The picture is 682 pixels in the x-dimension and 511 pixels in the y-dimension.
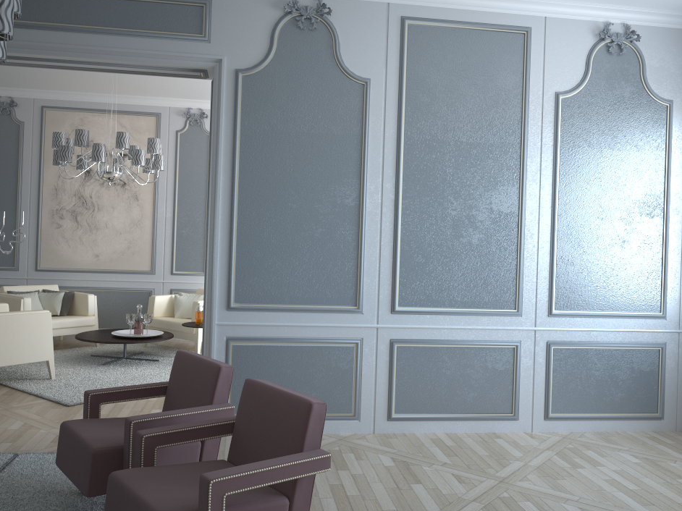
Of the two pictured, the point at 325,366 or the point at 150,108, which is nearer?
the point at 325,366

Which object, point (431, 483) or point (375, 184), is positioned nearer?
point (431, 483)

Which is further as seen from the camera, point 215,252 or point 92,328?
point 92,328

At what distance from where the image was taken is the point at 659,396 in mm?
4254

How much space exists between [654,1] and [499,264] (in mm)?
1904

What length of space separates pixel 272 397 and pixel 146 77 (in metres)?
4.89

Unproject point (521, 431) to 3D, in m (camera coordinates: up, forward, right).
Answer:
(-1.12, 4.12, 1.15)

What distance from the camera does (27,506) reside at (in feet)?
8.91

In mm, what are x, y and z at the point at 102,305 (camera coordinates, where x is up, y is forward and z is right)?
(-558, 7219, -2687)

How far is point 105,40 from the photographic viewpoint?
12.1 feet

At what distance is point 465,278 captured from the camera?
4.05 m

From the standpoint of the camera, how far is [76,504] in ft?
9.02

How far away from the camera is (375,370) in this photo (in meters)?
3.98

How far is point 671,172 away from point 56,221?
20.0ft

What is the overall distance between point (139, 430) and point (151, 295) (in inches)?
198

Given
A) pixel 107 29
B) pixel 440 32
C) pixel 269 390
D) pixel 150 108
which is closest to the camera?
pixel 269 390

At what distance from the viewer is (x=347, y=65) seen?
3.90 metres

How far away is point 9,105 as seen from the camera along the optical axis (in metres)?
7.01

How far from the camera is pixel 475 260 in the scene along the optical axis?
160 inches

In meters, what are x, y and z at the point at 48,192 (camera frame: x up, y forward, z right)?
(0.70, 7.10, -3.25)

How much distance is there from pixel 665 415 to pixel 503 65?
2.52 metres

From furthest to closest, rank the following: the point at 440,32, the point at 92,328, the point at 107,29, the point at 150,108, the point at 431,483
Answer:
the point at 150,108 → the point at 92,328 → the point at 440,32 → the point at 107,29 → the point at 431,483

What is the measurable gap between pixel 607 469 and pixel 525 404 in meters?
0.71
